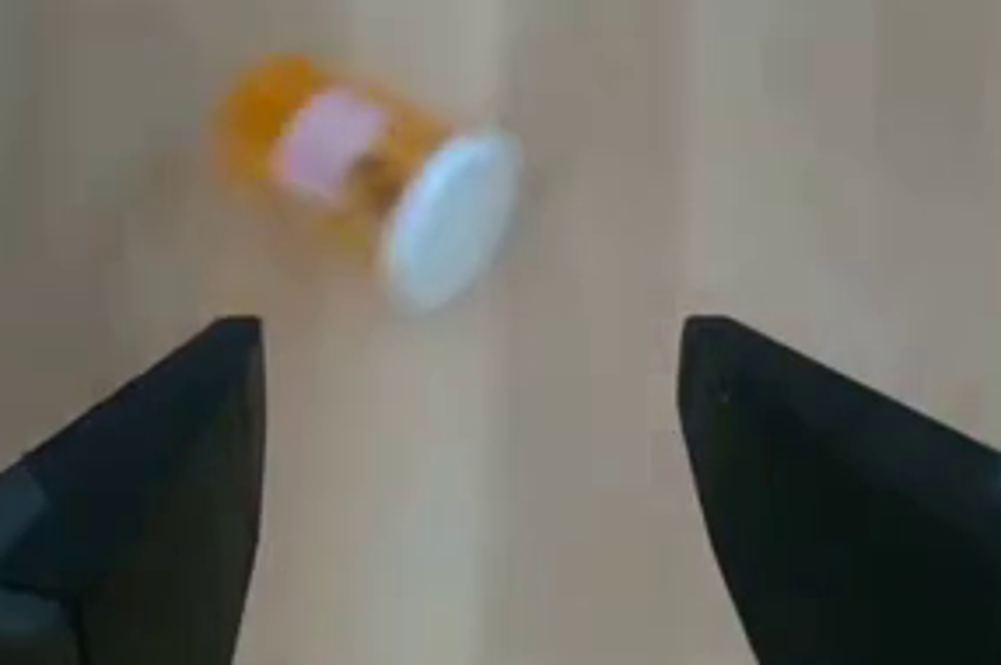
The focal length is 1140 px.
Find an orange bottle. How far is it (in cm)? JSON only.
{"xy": [404, 180], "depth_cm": 25.9}
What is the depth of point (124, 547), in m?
0.065
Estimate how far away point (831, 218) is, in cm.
26.2
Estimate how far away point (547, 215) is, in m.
0.286
